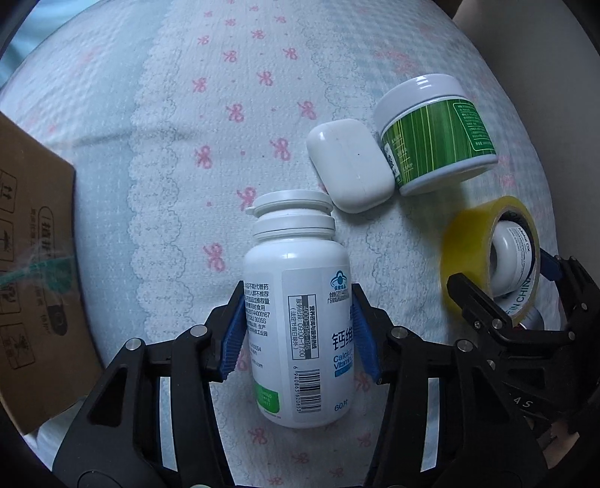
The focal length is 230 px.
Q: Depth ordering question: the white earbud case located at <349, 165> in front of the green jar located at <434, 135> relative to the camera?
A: No
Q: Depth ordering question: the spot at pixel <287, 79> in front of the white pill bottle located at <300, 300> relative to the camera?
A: No
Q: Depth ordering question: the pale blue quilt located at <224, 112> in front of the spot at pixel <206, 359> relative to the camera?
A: No
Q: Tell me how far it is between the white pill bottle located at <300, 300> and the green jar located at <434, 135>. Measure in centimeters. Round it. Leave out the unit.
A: 9
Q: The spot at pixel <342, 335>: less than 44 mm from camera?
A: No
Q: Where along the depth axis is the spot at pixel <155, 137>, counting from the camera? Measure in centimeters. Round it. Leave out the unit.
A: 12
